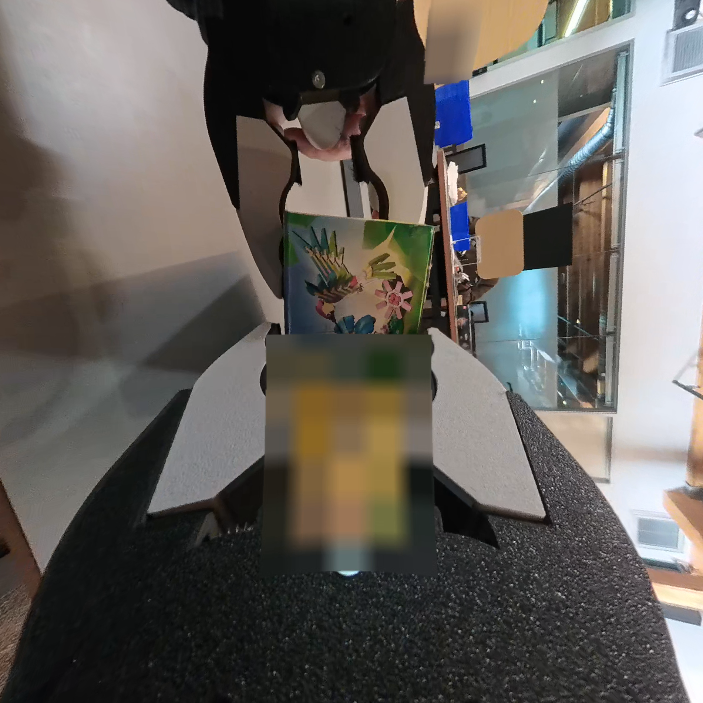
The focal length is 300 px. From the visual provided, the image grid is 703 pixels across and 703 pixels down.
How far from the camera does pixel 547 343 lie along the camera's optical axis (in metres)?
3.65

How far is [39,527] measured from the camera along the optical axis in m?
0.17

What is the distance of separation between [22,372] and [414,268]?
0.742 feet

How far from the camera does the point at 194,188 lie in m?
0.28

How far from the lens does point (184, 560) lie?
4.9cm

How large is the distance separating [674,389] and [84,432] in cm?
481.7

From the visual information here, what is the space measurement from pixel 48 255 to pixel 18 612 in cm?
88.4

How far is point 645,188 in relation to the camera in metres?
2.95

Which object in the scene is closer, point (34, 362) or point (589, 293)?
point (34, 362)

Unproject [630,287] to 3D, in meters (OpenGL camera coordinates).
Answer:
(2.981, 0.690, -3.186)

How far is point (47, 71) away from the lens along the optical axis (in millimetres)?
187

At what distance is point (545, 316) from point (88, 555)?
429.3 cm

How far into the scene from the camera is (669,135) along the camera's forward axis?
2788 mm

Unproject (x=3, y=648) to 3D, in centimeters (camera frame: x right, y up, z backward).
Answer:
(-71.8, -61.2, -61.7)

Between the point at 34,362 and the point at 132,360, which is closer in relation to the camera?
the point at 34,362

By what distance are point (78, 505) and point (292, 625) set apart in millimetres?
233

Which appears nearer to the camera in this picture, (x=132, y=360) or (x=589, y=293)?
(x=132, y=360)

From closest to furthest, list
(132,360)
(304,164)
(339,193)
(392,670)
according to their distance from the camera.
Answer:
(392,670) → (132,360) → (304,164) → (339,193)

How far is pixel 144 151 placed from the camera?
24.2 cm

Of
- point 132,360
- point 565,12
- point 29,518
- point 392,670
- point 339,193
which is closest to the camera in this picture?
point 392,670

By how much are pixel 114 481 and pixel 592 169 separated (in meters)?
4.49

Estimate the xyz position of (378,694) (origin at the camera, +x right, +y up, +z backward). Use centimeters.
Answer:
(0.3, -4.2, -3.7)

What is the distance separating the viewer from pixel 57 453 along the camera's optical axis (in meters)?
0.18
